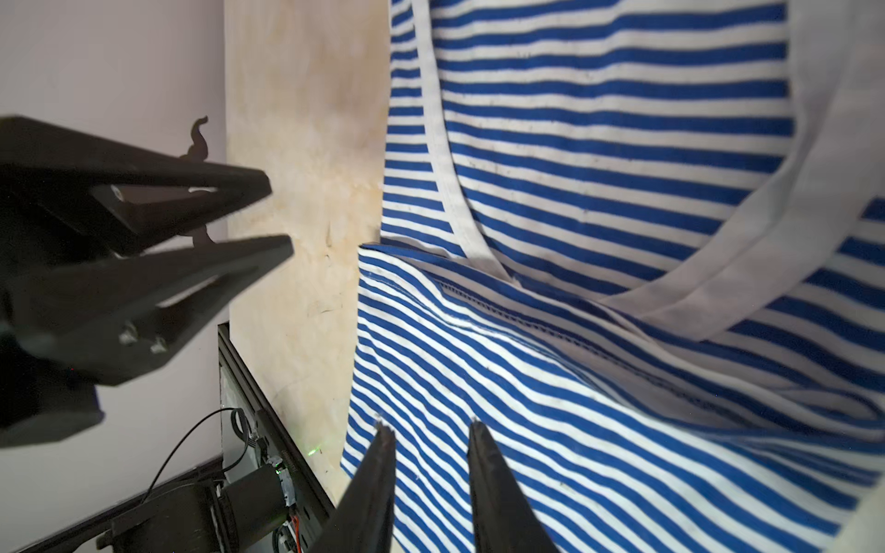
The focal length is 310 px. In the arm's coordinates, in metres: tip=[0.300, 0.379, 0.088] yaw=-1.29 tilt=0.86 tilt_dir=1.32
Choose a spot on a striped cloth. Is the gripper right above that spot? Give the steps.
Striped cloth: at (622, 275)
Where the gripper would land: (530, 374)
Offset right in the image ≈ 0.035 m
Offset up in the image ≈ 0.044 m
Image right, in the arm's axes = (cos(yaw), sin(yaw)) = (cos(-1.29), sin(-1.29)) = (0.277, -0.961)
Image up, in the arm's axes = (-sin(yaw), cos(yaw)) = (0.961, 0.277)
Move = offset right × image right + offset up × image up = 0.035 × (0.277, -0.961) + 0.044 × (0.961, 0.277) = (0.052, -0.021) m
Target = tip + move = (0.300, 0.379) + (0.052, -0.021) = (0.352, 0.358) m
Length of the move = √(0.052² + (-0.021)²) = 0.056 m
Lined up (within 0.02 m)? 0.056 ≥ 0.02, so no
